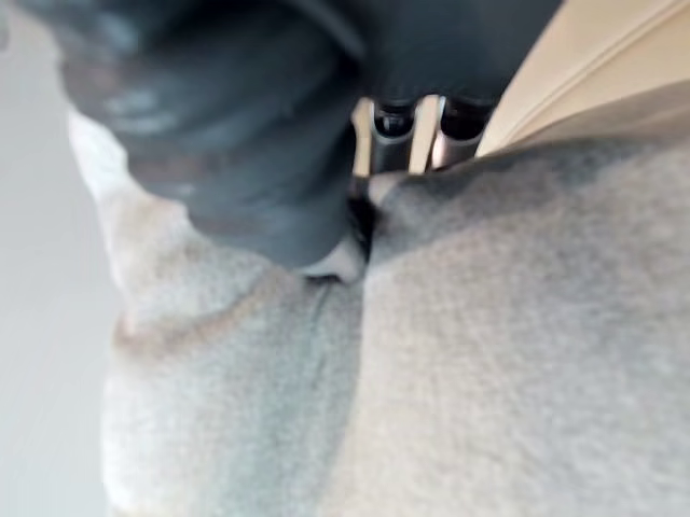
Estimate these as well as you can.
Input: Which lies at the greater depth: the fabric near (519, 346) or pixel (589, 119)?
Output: pixel (589, 119)
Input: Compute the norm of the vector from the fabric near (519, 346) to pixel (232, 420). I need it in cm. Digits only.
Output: 7.3
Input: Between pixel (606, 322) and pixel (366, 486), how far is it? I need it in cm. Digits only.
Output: 6.9
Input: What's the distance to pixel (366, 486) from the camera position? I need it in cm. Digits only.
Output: 8.5
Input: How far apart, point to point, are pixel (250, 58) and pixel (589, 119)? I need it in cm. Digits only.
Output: 10.0
